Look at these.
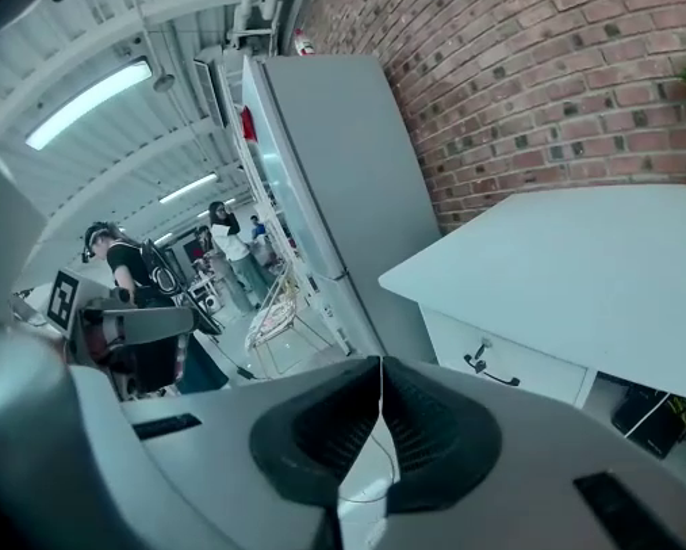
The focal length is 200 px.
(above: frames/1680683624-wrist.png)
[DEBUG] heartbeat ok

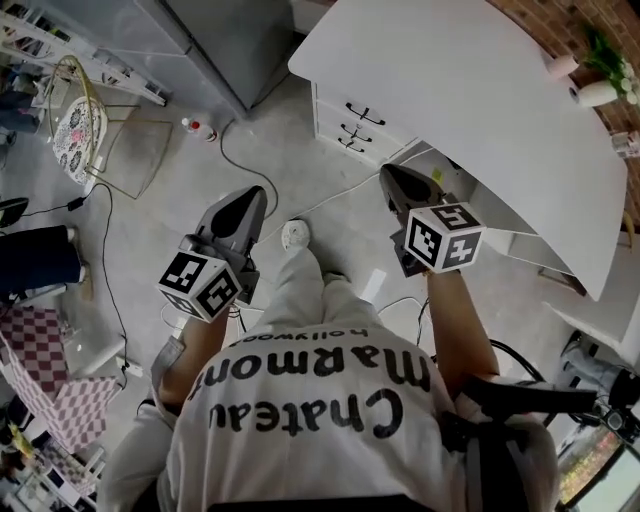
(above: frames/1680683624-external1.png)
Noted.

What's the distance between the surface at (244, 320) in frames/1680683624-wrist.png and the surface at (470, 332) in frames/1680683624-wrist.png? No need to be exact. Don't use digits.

One hundred twenty-seven inches

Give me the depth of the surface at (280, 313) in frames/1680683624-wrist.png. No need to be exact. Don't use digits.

Forty-nine inches

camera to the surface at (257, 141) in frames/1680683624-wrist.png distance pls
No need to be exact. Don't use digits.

Thirty inches

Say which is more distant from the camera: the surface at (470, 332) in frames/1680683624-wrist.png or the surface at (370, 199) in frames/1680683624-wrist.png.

The surface at (370, 199) in frames/1680683624-wrist.png

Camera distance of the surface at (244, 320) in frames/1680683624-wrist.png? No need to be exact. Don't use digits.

One hundred eighteen inches

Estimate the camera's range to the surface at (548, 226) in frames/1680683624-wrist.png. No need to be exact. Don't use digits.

Ten inches

